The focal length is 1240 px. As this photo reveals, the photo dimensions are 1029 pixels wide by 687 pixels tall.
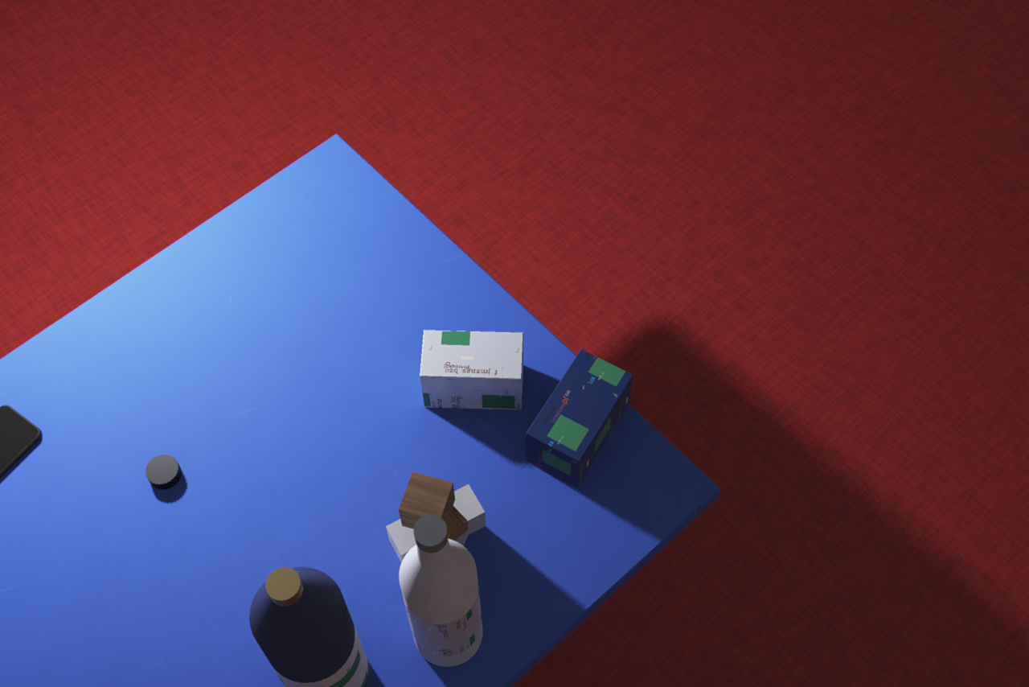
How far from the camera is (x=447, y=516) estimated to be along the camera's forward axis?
51.27 inches

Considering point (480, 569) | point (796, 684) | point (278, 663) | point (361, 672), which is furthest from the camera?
point (796, 684)

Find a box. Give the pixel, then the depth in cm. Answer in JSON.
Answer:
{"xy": [472, 369], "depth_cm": 144.6}

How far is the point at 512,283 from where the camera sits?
2.333 meters

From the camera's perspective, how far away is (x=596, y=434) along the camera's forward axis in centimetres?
141.2

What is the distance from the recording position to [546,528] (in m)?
1.431

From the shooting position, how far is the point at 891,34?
2.643 metres

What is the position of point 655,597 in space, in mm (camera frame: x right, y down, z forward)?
(230, 413, 2025)

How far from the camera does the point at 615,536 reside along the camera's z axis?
4.674ft

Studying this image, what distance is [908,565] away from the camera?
2.048m

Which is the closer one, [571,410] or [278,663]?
[278,663]

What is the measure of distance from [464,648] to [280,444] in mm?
350

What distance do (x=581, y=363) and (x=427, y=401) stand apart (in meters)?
0.193

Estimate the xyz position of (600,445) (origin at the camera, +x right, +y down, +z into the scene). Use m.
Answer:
(0.101, 0.120, 1.462)

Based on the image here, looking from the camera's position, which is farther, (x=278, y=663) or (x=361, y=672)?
(x=361, y=672)

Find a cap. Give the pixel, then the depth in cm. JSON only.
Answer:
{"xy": [163, 471], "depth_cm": 145.3}

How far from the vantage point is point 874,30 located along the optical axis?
265.0 centimetres

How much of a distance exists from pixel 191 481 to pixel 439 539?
0.476 metres

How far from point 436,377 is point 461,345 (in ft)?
0.164
